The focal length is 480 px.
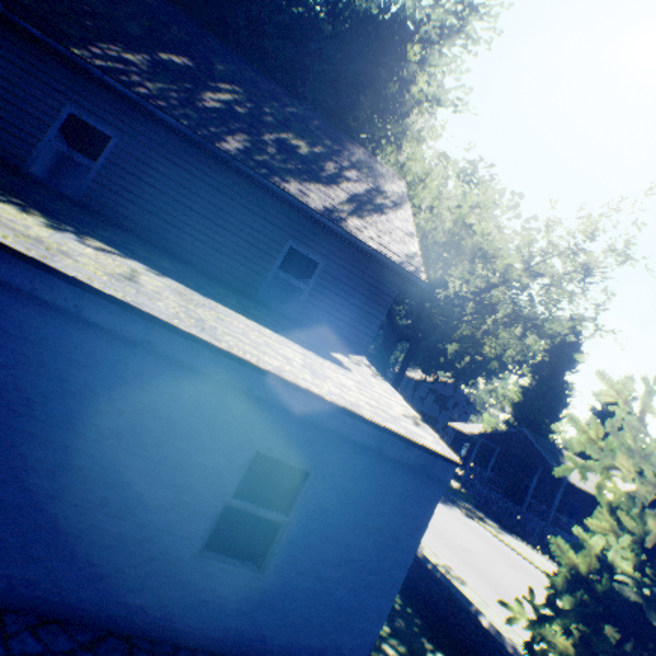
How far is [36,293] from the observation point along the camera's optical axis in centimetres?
558

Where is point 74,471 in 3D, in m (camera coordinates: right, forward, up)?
(-2.79, 5.92, -1.58)

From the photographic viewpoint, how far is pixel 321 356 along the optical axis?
918 centimetres

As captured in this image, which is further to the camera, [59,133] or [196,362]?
[59,133]

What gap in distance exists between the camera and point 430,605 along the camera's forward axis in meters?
11.1

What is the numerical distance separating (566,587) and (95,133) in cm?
1544

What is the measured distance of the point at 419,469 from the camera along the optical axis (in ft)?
24.2

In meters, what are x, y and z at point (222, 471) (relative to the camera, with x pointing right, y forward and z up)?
(-1.29, 6.44, -1.79)

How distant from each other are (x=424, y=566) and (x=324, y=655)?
5325mm

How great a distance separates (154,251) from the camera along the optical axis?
9.75 m

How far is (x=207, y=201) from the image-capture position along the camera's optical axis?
10.8 meters

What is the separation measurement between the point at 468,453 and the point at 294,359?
47.4 metres

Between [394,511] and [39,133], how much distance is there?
951cm

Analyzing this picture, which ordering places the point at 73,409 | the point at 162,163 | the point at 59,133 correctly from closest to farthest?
the point at 73,409
the point at 162,163
the point at 59,133

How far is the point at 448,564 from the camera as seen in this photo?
50.2 ft

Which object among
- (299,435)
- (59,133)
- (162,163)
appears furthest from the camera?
(59,133)

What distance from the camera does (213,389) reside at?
20.7ft

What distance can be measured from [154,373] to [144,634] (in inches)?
124

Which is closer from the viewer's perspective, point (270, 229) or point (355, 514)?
point (355, 514)

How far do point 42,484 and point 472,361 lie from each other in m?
51.1

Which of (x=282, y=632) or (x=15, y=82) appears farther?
(x=15, y=82)

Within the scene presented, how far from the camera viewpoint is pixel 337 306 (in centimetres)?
1202

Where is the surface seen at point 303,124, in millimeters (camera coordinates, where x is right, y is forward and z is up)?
(-711, 15050, 6438)
